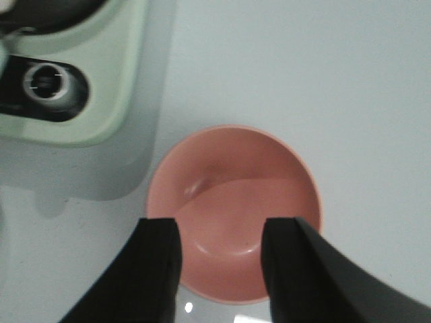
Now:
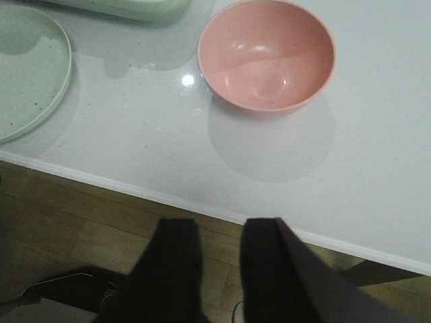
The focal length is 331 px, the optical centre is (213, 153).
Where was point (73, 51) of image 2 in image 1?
out of view
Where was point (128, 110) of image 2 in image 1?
[70, 262]
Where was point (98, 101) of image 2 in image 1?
[33, 253]
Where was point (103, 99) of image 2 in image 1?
[39, 249]
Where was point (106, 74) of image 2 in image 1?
[38, 213]
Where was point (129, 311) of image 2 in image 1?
on the gripper
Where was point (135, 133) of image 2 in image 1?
hidden
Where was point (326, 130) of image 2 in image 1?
hidden
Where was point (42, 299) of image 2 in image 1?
out of view
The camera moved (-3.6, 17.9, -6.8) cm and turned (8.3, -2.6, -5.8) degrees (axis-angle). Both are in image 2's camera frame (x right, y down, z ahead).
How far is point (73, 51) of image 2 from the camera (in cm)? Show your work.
In image 1: out of view, so can't triangulate
Estimated depth: about 39.8 cm
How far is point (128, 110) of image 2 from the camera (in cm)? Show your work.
In image 1: (70, 262)
Lens distortion: small
Corrected for the turn = (70, 262) rotated by (-8.3, 2.6, 5.8) degrees = (67, 300)
Disparity in y = 300 - 110 = 190 px
Pixels from centre = 300 - 153 = 147 px
Depth = (focal length * move down - pixels from centre * move ahead) / disparity = (331 * 17.9 - 147 * (-6.8)) / 190 = (5924.9 - (-999.6)) / 190 = 6924.5 / 190 = 36.4 cm
